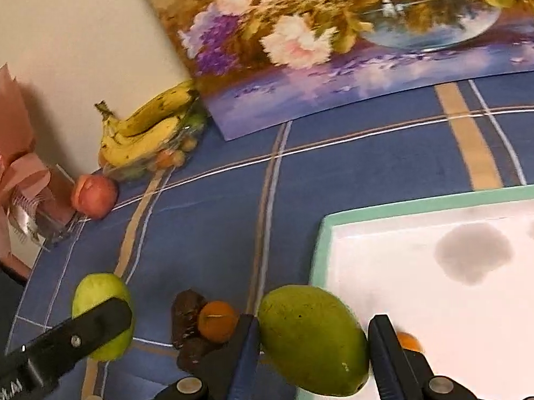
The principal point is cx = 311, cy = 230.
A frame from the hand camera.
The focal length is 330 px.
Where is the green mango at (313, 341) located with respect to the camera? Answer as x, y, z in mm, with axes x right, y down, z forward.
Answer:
1, 35, 111
